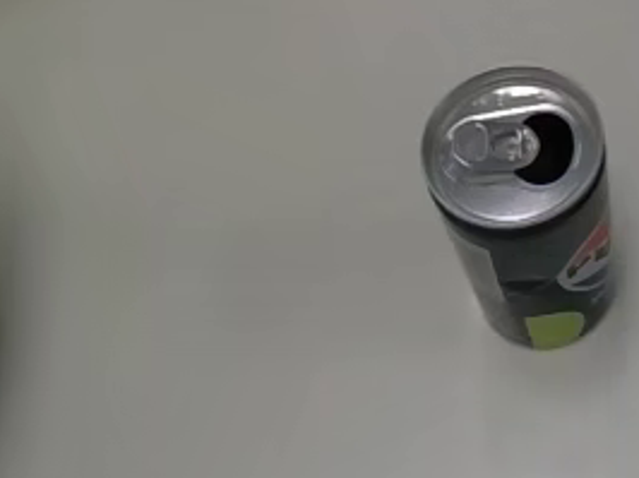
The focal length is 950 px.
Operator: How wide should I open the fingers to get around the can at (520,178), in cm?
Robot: The can at (520,178) is approximately 4.8 cm in width.
